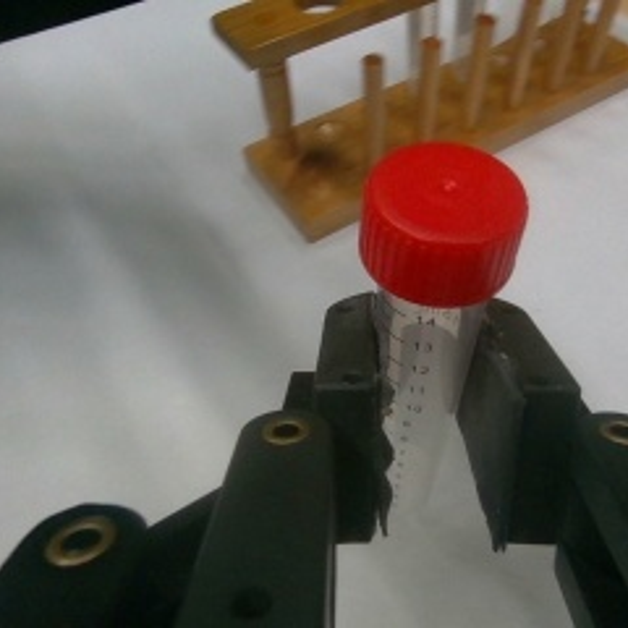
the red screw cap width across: 17 millimetres
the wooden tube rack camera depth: 305 millimetres
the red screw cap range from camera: 63 millimetres
